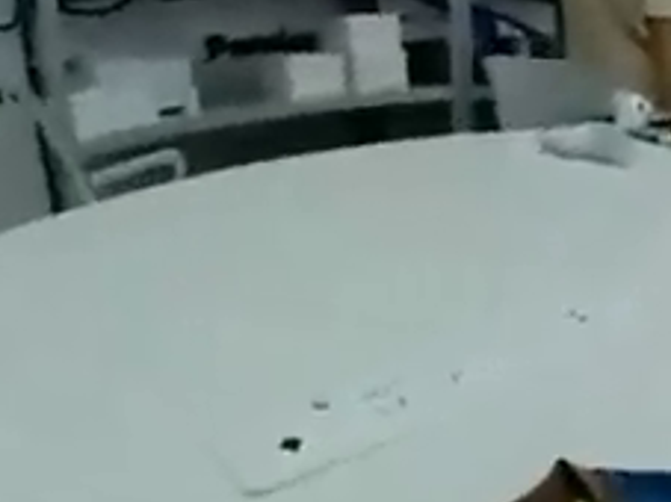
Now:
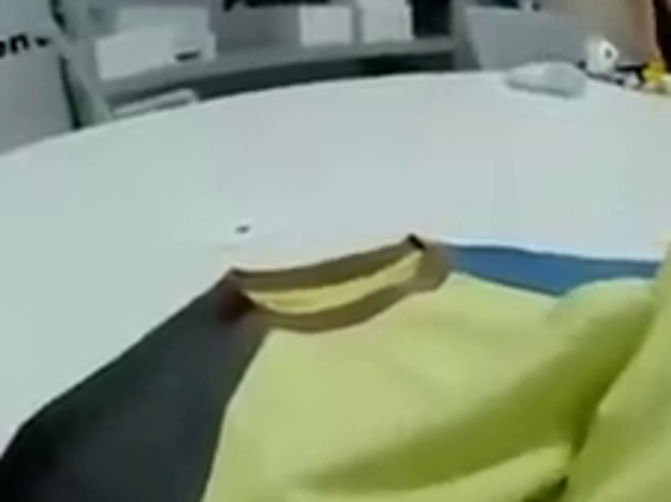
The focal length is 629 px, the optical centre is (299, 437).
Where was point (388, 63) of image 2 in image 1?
[381, 115]
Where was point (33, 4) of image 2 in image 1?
[6, 55]
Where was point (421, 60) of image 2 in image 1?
[415, 111]
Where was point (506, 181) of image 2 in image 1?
[619, 322]
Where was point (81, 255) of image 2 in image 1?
[44, 472]
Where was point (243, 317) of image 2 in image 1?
out of view
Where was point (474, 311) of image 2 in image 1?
out of view
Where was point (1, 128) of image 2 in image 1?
out of view
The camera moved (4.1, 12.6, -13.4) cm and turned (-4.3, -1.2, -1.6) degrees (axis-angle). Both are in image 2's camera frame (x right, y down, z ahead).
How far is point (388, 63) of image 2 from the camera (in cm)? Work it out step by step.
Same point in image 1: (381, 115)
Lens distortion: too large to triangulate
Depth ~ 244.7 cm
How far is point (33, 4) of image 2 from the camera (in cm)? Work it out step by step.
Same point in image 1: (6, 55)
Lens distortion: too large to triangulate
Depth ~ 182.3 cm
